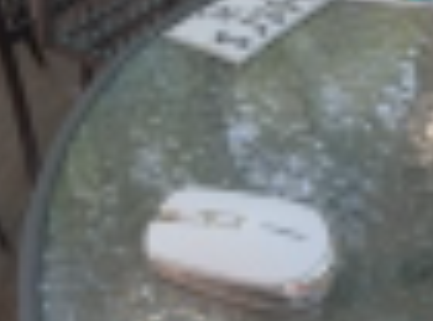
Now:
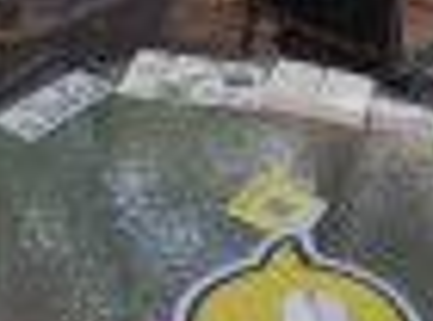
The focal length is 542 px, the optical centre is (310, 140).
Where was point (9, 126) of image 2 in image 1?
[196, 41]
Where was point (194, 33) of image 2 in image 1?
out of view
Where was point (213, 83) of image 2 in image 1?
out of view
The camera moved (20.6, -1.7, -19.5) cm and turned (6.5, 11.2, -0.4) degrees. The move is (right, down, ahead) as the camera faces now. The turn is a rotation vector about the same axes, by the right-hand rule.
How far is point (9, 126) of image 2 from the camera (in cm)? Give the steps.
Same point in image 1: (196, 41)
Lens distortion: too large to triangulate
Depth ≈ 62.9 cm
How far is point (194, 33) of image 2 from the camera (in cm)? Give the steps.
Same point in image 1: out of view, so can't triangulate
Depth ≈ 266.7 cm
